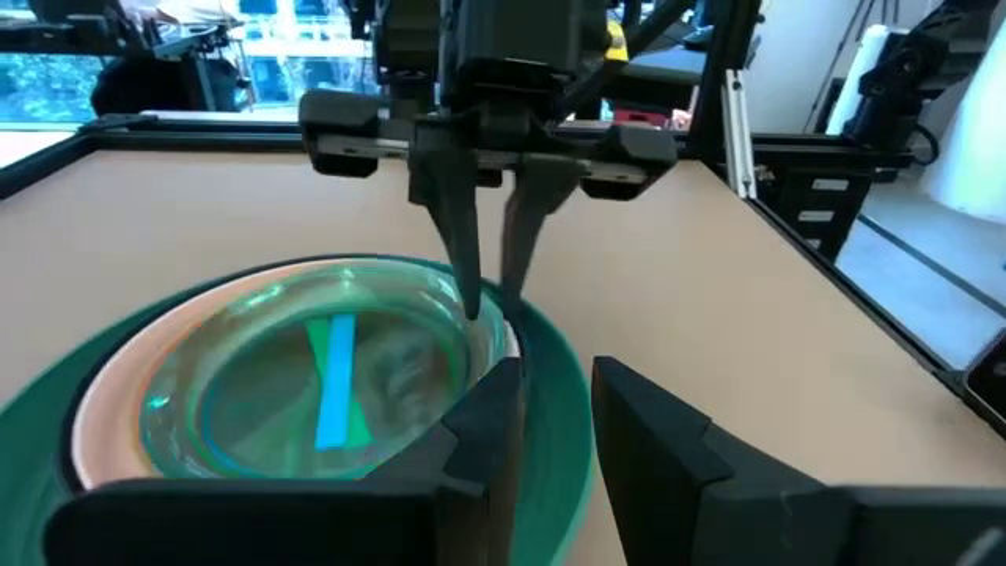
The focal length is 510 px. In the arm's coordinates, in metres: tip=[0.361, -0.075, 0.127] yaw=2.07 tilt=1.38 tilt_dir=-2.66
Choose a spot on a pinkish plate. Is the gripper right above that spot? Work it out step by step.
Pinkish plate: pixel (95, 412)
Going straight down, the gripper lands: below the image
Offset right in the image: about -0.171 m
Offset up in the image: about 0.064 m
Image right, in the arm's axes = (cos(yaw), sin(yaw)) = (cos(2.07), sin(2.07)) = (-0.479, 0.878)
Image up, in the arm's axes = (-sin(yaw), cos(yaw)) = (-0.878, -0.479)
Move = offset right * image right + offset up * image up = -0.171 * (-0.479, 0.878) + 0.064 * (-0.878, -0.479) = (0.026, -0.181) m
Target = tip + move = (0.361, -0.075) + (0.026, -0.181) = (0.387, -0.256) m
Length of the move = sqrt(0.026^2 + (-0.181)^2) = 0.183 m
Lined up (within 0.02 m)? 0.183 >= 0.02, so no
